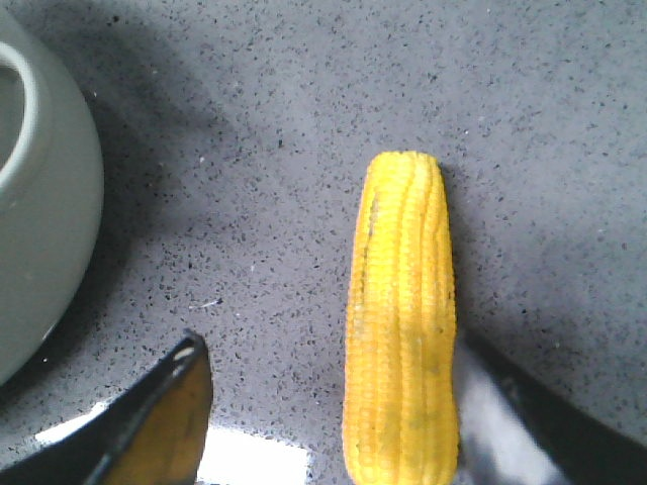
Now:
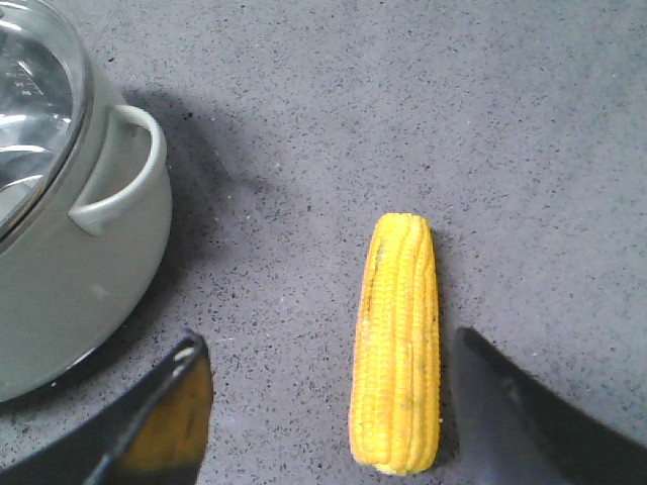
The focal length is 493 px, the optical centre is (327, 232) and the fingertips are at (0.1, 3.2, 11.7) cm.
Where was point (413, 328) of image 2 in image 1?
[423, 316]
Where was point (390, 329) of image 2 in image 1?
[392, 319]
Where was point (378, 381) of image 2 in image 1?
[378, 390]
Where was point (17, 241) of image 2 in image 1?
out of view
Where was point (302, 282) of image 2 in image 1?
[277, 244]
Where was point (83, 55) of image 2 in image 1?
out of view
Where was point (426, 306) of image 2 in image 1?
[438, 282]
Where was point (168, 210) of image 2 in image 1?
[98, 160]
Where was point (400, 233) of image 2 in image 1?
[402, 182]
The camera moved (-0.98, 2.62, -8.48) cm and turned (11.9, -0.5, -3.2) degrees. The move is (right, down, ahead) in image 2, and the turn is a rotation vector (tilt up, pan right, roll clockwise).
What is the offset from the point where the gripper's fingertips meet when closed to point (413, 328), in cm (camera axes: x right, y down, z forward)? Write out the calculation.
In image 1: (423, 316)
Lens distortion: small
Without the rotation = (423, 316) rotated by (-11.9, 0.5, 3.2) degrees = (425, 433)
Disparity in y = 433 - 328 = 105 px
Pixels from centre = 433 - 232 = 201 px
Depth = (focal length * move down - pixels from centre * move ahead) / disparity = (493 * 2.62 - 201 * (-8.48)) / 105 = (1291.66 - (-1704.48)) / 105 = 2996.14 / 105 = 28.5 cm
Right of the camera = (x - centre x) * depth / focal length = (413 - 327) * 28.5 / 493 = 5.0 cm
Down from the camera = (y - centre y) * depth / focal length = (328 - 232) * 28.5 / 493 = 5.5 cm
Offset = (right, down, depth) - fingertips = (5.0, 5.5, 28.5) - (0.1, 3.2, 11.7) = (4.9, 2.3, 16.8) cm
Is that point where the fingertips would close? no
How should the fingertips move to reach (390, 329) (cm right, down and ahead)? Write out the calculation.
In image 1: (392, 319)
Lens distortion: small
Without the rotation = (392, 319) rotated by (-11.9, 0.5, 3.2) degrees = (392, 434)
Disparity in y = 434 - 329 = 105 px
Pixels from centre = 434 - 232 = 202 px
Depth = (focal length * move down - pixels from centre * move ahead) / disparity = (493 * 2.62 - 202 * (-8.48)) / 105 = (1291.66 - (-1712.96)) / 105 = 3004.62 / 105 = 28.6 cm
Right of the camera = (x - centre x) * depth / focal length = (390 - 327) * 28.6 / 493 = 3.7 cm
Down from the camera = (y - centre y) * depth / focal length = (329 - 232) * 28.6 / 493 = 5.6 cm
Offset = (right, down, depth) - fingertips = (3.7, 5.6, 28.6) - (0.1, 3.2, 11.7) = (3.6, 2.4, 16.9) cm
Is that point where the fingertips would close? no
